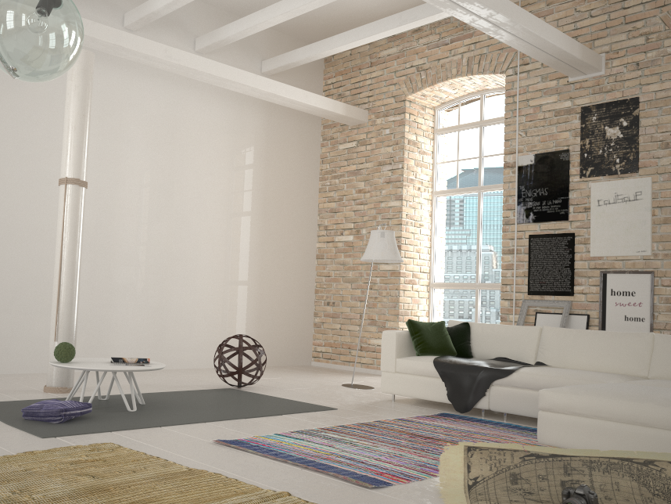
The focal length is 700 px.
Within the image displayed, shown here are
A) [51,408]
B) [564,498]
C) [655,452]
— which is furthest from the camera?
[51,408]

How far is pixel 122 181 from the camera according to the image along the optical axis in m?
8.06

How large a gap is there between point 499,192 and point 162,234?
434 cm

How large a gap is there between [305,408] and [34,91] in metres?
4.52

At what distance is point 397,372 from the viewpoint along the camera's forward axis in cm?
671

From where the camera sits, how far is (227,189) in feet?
30.3

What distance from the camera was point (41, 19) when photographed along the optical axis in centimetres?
311

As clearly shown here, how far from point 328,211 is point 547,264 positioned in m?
3.45

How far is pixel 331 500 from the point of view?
3.17 meters

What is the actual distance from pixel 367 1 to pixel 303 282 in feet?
12.9

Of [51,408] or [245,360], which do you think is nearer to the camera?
[51,408]

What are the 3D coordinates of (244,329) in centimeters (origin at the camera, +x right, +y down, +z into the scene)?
(-124, 106, 940)

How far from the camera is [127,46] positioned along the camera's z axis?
7137 mm

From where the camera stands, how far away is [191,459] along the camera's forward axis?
375 centimetres

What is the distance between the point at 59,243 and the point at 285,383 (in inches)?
118

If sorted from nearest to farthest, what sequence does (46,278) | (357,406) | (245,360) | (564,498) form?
(564,498) → (357,406) → (46,278) → (245,360)

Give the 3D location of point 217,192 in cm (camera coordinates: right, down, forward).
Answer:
(-156, -78, 912)

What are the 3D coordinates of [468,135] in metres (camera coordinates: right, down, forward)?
(1.77, -1.56, 9.71)

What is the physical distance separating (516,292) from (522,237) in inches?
24.7

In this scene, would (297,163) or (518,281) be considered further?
(297,163)

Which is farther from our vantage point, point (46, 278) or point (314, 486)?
point (46, 278)

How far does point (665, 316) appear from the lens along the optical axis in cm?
723

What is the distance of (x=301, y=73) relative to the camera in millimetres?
10336
